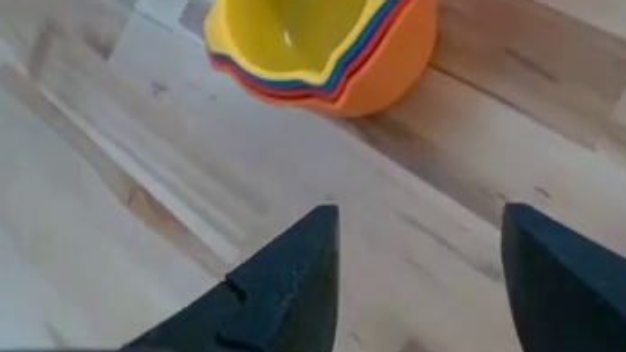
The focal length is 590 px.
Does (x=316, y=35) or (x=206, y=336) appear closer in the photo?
(x=206, y=336)

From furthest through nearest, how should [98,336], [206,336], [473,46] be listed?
[98,336] → [473,46] → [206,336]

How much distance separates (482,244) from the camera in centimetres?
23.2

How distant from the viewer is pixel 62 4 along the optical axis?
0.399m

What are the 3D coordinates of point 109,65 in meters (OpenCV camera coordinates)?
(-0.123, -0.068, 0.366)

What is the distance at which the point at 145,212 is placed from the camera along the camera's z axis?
0.336 m

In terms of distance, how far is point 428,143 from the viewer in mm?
248

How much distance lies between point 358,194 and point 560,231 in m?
0.176

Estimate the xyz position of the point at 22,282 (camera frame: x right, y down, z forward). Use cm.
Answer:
(-17.8, 6.5, 38.7)

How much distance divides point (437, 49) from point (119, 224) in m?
0.205

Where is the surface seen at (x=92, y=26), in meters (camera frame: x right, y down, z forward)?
(-0.138, -0.095, 0.379)

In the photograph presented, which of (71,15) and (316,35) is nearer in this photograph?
(316,35)

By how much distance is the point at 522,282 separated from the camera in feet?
0.306

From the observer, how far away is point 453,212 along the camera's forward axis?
0.240 meters

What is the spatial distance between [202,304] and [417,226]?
0.186m

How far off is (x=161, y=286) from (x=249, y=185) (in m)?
0.076

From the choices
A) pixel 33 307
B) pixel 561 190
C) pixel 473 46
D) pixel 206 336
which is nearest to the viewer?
pixel 206 336

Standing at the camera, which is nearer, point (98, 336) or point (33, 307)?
point (98, 336)

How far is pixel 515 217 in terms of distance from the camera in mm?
97

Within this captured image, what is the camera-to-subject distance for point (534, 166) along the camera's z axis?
0.731ft

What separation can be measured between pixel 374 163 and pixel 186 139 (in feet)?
0.377

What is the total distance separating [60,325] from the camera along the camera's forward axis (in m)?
0.364

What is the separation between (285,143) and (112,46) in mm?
148
